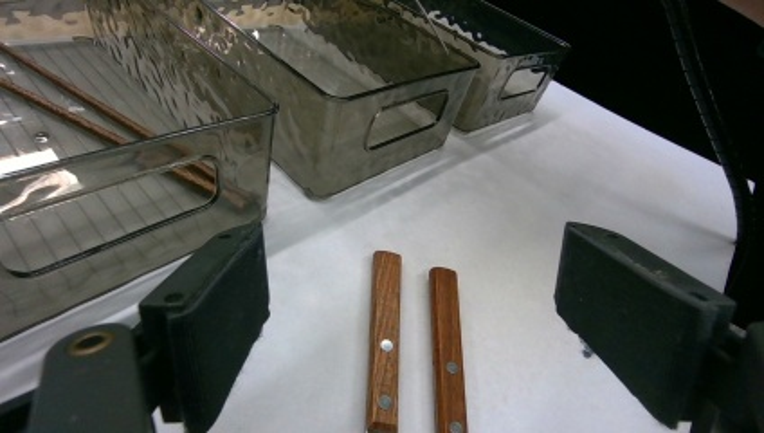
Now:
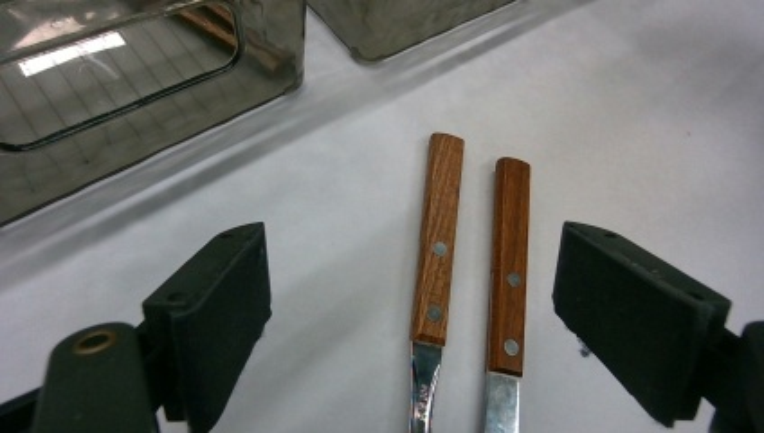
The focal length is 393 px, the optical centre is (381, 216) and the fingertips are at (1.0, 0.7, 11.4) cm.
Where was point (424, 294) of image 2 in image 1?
[376, 386]
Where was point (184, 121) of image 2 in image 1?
[164, 250]
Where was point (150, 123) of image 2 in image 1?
[134, 253]
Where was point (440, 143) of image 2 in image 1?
[381, 259]
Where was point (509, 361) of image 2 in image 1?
out of view
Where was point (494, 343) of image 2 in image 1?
[441, 426]
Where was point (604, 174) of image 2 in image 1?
[518, 276]
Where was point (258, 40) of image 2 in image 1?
[231, 186]
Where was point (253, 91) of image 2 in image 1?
[224, 224]
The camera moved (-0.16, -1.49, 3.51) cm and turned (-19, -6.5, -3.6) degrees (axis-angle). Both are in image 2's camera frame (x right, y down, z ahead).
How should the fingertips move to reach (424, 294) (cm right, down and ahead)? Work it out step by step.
Match in image 1: (376, 386)
Lens distortion: small
Corrected for the turn = (376, 386) rotated by (19, 6.5, 3.6) degrees = (414, 247)
Shift in y = 247 - 294 = -47 px
Pixels from centre = 247 - 216 = 31 px
Depth = (focal length · move down - pixels from centre · move ahead) / shift = (393 · (-1.49) - 31 · 3.51) / (-47) = (-585.57 - 108.81) / (-47) = -694.38 / (-47) = 14.8 cm
Right of the camera = (x - centre x) · depth / focal length = (424 - 381) · 14.8 / 393 = 1.6 cm
Down from the camera = (y - centre y) · depth / focal length = (294 - 216) · 14.8 / 393 = 2.9 cm
From the fingertips = (right, down, depth) - fingertips = (1.6, 2.9, 14.8) - (1.0, 0.7, 11.4) = (0.6, 2.2, 3.4) cm
Is that point where the fingertips would close? no
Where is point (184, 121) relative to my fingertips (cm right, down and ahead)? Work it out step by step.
Match in image 1: (164, 250)
Lens distortion: small
Corrected for the turn = (164, 250) rotated by (19, 6.5, 3.6) degrees = (216, 107)
Shift in x = 216 - 184 = 32 px
Pixels from centre = 216 - 381 = -165 px
Depth = (focal length · move right - pixels from centre · move ahead) / shift = (393 · (-0.16) - (-165) · 3.51) / 32 = (-62.88 - (-579.15)) / 32 = 516.27 / 32 = 16.1 cm
Right of the camera = (x - centre x) · depth / focal length = (184 - 381) · 16.1 / 393 = -8.1 cm
Down from the camera = (y - centre y) · depth / focal length = (121 - 216) · 16.1 / 393 = -3.9 cm
From the fingertips = (right, down, depth) - fingertips = (-8.1, -3.9, 16.1) - (1.0, 0.7, 11.4) = (-9.1, -4.6, 4.7) cm
Is that point where the fingertips would close? no
